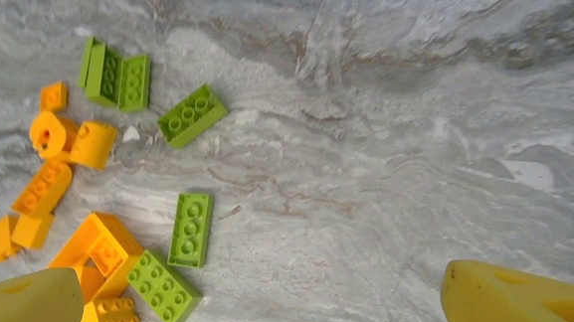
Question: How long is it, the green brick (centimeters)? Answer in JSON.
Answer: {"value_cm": 6.6}

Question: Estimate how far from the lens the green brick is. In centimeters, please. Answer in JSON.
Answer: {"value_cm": 35.0}

